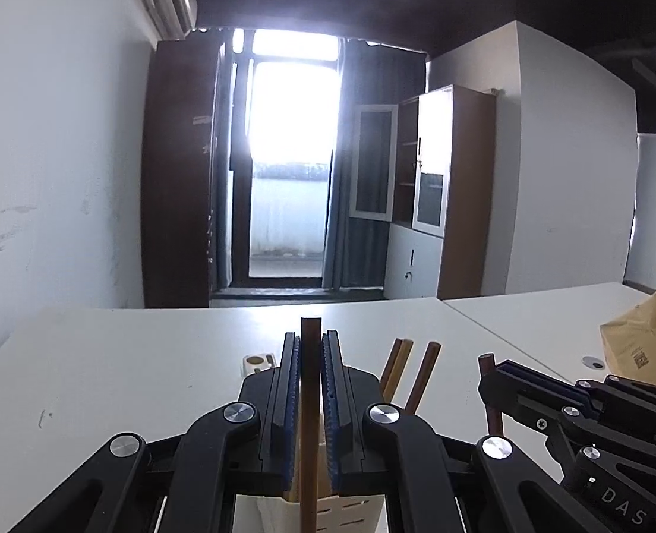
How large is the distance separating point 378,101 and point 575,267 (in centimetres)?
222.8

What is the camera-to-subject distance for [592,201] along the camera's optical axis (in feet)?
7.619

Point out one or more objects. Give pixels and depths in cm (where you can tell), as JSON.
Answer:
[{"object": "brown chopstick", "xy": [308, 457], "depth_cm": 11.7}, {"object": "brown paper bag", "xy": [655, 346]}, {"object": "darker chopstick", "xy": [492, 413]}]

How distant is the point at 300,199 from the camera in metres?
3.412

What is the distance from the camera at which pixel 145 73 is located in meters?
1.795

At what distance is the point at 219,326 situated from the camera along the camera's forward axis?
808mm

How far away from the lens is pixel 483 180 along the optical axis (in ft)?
7.759

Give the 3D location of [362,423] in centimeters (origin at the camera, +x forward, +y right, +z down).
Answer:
(7.8, 0.8, 3.6)

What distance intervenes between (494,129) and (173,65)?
2213 millimetres

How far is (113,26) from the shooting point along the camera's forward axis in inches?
44.81

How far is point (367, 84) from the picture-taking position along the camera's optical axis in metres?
3.021

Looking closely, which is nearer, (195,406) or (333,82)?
(195,406)

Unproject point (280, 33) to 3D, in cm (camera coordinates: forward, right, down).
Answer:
(293.2, -43.1, -220.5)

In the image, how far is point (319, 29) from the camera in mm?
2765

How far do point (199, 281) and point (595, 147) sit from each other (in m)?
3.150

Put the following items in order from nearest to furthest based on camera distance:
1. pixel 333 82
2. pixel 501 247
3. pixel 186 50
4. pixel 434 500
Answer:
pixel 434 500 → pixel 186 50 → pixel 501 247 → pixel 333 82

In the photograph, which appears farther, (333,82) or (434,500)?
(333,82)

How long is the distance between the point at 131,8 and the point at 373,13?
207.7 cm
